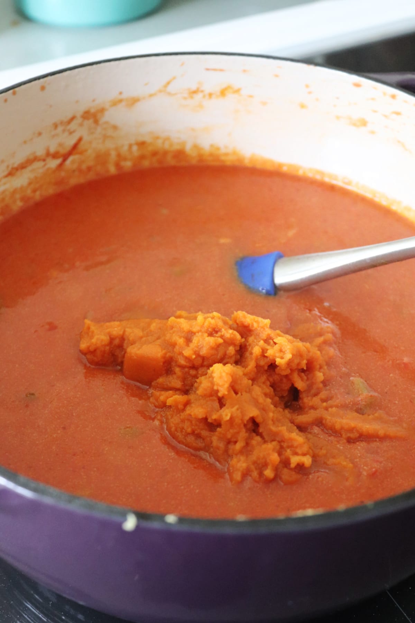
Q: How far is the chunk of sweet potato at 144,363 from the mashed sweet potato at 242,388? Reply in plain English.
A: distance from the chunk of sweet potato at 144,363 to the mashed sweet potato at 242,388 is roughly 5.6 centimeters
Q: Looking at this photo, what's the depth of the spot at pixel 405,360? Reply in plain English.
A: The spot at pixel 405,360 sits 54.2 centimeters from the camera.
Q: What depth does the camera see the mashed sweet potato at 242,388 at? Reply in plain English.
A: Looking through the camera, the mashed sweet potato at 242,388 is about 48.0 centimeters away.
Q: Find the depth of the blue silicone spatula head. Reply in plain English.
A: The depth of the blue silicone spatula head is 58.0 centimeters.
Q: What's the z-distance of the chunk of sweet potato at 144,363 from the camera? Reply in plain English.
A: The camera depth at the chunk of sweet potato at 144,363 is 50.5 centimeters.
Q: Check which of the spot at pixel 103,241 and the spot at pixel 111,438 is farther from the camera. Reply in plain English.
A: Of the spot at pixel 103,241 and the spot at pixel 111,438, the one sitting further away is the spot at pixel 103,241.
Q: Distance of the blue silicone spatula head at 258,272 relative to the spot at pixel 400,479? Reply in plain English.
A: The actual distance between the spot at pixel 400,479 and the blue silicone spatula head at 258,272 is close to 15.7 centimeters.
